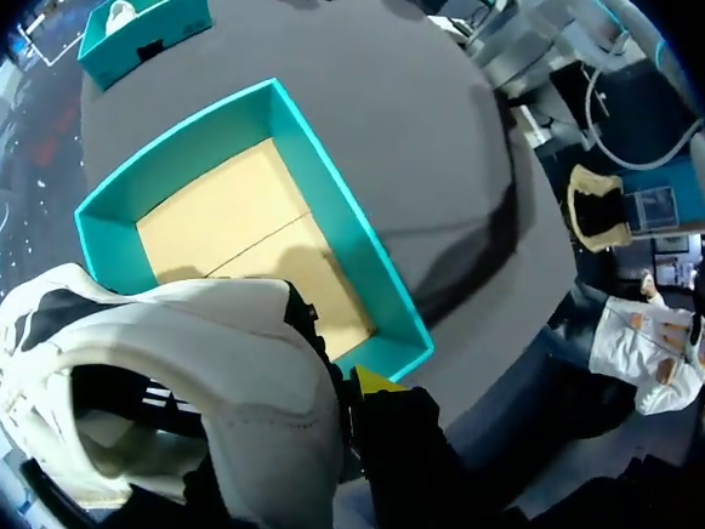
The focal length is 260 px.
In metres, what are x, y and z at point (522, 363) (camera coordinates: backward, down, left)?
(-1.468, 0.701, -1.245)

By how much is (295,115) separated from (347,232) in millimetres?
148

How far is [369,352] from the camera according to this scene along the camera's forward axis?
0.347m

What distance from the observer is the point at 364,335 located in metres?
0.391

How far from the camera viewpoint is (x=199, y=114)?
0.701 ft

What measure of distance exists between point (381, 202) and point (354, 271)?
138 mm

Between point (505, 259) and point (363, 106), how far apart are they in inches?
16.47

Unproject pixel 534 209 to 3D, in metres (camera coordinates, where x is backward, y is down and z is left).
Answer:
(-0.515, -0.142, -0.456)

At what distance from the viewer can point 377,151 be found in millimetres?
414

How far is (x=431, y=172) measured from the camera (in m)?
0.439

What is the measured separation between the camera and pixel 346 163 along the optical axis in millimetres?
399

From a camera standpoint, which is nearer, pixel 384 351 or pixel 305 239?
pixel 384 351

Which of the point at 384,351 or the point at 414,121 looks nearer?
the point at 384,351

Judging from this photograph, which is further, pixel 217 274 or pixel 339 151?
pixel 339 151

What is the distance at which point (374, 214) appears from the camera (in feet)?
1.335

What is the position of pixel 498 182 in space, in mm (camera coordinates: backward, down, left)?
(-484, -183, -323)

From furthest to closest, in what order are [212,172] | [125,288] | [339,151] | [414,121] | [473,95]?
[473,95], [414,121], [339,151], [212,172], [125,288]

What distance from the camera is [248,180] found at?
0.351m

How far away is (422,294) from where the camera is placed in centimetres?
42.5

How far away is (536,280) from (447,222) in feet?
1.011

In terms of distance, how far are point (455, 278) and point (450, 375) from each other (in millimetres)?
188

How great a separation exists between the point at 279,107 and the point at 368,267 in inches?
8.89

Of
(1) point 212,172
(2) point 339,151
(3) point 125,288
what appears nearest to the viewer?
(3) point 125,288
